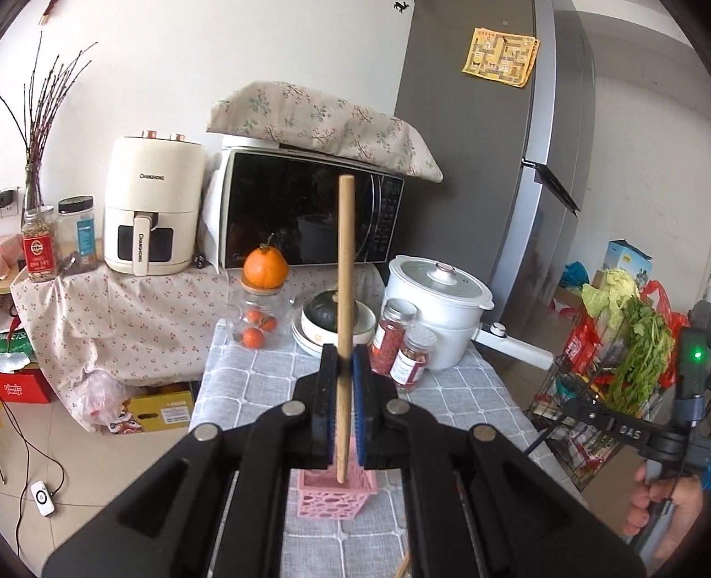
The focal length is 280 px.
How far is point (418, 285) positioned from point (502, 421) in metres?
0.320

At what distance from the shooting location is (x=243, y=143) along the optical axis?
456 millimetres

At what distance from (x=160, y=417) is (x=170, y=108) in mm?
816

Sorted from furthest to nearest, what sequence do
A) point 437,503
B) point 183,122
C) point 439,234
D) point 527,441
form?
1. point 439,234
2. point 183,122
3. point 527,441
4. point 437,503

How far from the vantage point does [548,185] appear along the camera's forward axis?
24.05 inches

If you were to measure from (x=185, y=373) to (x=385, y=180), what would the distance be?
2.243 feet

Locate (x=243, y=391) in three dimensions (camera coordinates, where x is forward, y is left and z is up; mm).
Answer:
(409, 179, -167)

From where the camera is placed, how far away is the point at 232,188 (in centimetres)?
47.1

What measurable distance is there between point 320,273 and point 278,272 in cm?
25.8

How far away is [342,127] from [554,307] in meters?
2.606

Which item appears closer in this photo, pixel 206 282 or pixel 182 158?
pixel 182 158

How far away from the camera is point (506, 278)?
0.683 m

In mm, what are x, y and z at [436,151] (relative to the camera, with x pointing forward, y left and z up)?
(806, -266, 439)

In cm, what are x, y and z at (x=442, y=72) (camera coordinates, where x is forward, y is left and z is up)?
(71.6, -30.7, 73.1)

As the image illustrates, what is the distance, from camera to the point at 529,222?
0.609m

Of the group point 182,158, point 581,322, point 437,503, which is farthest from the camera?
point 581,322

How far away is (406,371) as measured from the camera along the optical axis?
47.6cm

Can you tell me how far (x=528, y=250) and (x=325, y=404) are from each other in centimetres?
75.8

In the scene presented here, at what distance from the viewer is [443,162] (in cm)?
79.6

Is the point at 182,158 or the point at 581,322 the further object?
the point at 581,322

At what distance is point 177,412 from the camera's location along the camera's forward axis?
55.8cm

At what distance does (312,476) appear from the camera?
302 mm

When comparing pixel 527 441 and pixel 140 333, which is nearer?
pixel 527 441
